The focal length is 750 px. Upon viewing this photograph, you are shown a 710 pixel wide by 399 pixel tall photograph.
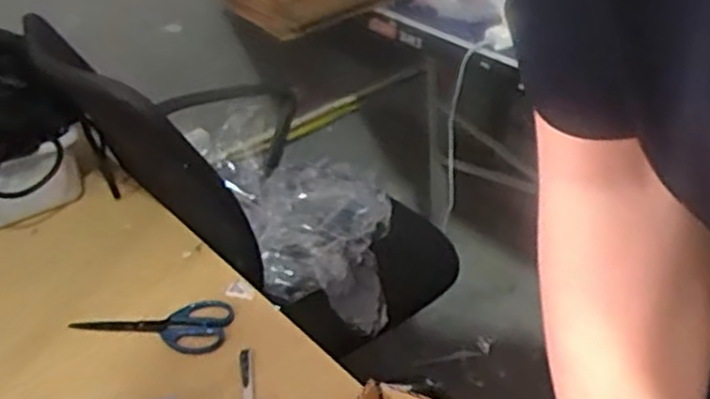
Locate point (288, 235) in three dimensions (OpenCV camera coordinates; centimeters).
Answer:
(-11.3, 6.0, 126.8)

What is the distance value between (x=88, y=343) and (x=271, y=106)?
0.776 m

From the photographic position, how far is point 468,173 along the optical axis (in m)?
1.571

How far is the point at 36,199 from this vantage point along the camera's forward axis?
103.9cm

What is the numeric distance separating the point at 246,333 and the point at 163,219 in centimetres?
32.0

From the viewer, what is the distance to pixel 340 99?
1.846m

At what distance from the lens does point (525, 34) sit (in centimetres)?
38.8

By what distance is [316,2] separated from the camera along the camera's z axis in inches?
59.39

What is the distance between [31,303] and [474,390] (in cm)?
105.2

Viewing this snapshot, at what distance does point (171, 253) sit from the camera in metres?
1.001

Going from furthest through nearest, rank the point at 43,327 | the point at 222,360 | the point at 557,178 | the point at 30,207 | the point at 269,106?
the point at 269,106, the point at 30,207, the point at 43,327, the point at 222,360, the point at 557,178

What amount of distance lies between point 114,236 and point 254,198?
361 mm

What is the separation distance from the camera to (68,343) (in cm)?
88.5

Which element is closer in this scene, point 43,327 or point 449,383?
point 43,327

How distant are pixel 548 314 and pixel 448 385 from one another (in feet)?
4.307

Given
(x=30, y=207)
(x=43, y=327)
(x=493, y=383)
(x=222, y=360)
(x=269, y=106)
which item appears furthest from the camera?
(x=493, y=383)

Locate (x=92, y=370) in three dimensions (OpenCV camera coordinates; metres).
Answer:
(-0.299, 0.195, 0.850)

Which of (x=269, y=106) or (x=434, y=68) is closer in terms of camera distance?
(x=269, y=106)

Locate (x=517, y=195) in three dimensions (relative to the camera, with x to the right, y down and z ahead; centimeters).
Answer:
(34.6, -0.8, 160.5)

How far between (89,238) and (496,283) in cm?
125.8

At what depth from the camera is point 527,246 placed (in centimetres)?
162.5

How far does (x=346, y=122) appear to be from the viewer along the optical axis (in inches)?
84.96

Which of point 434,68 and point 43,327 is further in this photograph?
point 434,68
